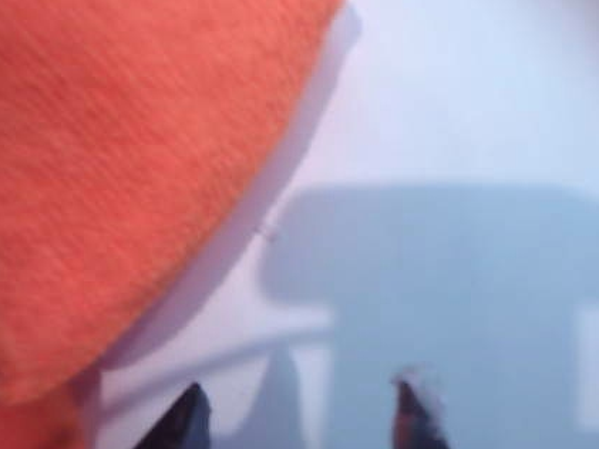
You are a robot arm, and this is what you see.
### Find the left/right offset of the cloth at pixel (87, 90) relative to the tips of the gripper.
4.0 centimetres to the left.

### After going 2.1 centimetres forward, am I still short of the cloth at pixel (87, 90)?
Yes.

### Which way in the onboard image, up or down, gets the tool pointing at the cloth at pixel (87, 90)?
Up.

